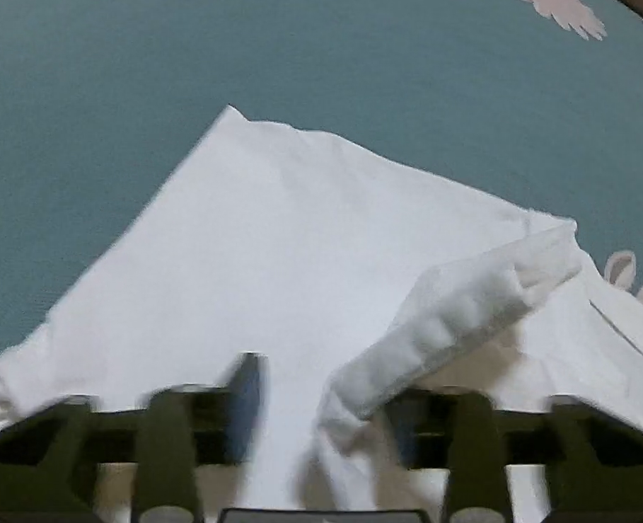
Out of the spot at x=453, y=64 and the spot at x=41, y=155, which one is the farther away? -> the spot at x=453, y=64
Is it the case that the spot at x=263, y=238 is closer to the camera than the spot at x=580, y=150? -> yes
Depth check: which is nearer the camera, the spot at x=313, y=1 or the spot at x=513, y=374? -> the spot at x=513, y=374
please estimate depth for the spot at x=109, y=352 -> approx. 15.3 cm
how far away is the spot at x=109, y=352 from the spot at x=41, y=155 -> approx. 9.6 cm
